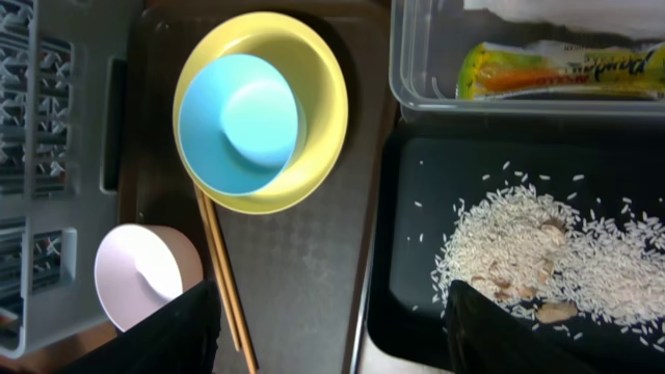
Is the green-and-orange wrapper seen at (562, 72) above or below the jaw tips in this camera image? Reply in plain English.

In the camera image, the green-and-orange wrapper seen at (562, 72) is above the jaw tips.

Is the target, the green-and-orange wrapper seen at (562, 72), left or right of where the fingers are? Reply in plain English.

From what I can see, right.

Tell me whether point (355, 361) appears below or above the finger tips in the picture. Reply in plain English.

Point (355, 361) appears below the finger tips in the picture.

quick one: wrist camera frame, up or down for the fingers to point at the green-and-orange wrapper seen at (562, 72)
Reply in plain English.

Up.

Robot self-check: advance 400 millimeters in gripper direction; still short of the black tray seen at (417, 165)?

no

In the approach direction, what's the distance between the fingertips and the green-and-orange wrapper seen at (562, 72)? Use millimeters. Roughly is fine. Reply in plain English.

It's 168 millimeters.

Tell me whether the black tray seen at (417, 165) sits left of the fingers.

no

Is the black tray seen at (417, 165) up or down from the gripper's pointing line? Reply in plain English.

You'd move down.

